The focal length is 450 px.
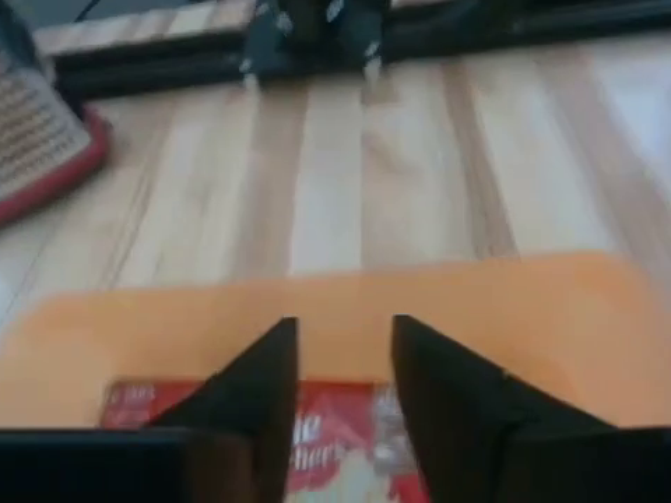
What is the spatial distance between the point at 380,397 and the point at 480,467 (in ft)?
0.461

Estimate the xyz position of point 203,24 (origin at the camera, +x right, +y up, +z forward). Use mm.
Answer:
(-149, 255, 499)

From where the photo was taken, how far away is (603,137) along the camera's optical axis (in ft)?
1.024

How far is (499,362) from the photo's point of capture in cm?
22.1

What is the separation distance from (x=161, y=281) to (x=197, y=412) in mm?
239

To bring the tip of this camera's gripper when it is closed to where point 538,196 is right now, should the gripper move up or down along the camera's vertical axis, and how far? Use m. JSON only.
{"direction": "up", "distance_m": 0.054}

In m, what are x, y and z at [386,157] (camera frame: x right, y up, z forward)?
(0.036, 0.067, 0.327)

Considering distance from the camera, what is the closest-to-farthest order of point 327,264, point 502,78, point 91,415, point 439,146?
point 91,415 < point 327,264 < point 439,146 < point 502,78

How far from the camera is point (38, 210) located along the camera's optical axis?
340 mm

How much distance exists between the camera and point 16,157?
1.020 feet

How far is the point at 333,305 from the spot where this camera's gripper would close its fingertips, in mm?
143

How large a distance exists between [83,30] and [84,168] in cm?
31.1

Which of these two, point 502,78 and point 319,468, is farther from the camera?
point 502,78

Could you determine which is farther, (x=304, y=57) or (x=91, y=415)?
(x=304, y=57)

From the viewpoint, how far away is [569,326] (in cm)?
22.8

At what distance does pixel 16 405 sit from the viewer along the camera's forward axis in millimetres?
235

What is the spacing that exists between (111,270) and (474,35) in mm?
341

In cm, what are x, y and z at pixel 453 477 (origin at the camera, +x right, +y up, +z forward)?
(1.9, -3.7, 7.4)

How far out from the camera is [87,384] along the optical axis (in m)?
0.234

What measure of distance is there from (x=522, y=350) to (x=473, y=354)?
15.8 centimetres

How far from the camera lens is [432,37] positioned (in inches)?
15.31

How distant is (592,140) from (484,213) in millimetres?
99

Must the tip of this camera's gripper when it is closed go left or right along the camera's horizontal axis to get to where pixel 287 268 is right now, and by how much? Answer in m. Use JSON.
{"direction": "left", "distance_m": 0.033}

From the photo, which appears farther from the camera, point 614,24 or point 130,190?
point 614,24

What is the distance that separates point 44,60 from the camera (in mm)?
309

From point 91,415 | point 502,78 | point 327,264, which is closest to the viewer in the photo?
point 91,415

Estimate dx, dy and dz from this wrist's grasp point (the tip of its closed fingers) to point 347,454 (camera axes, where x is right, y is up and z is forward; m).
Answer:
(0.001, -0.065, 0.078)
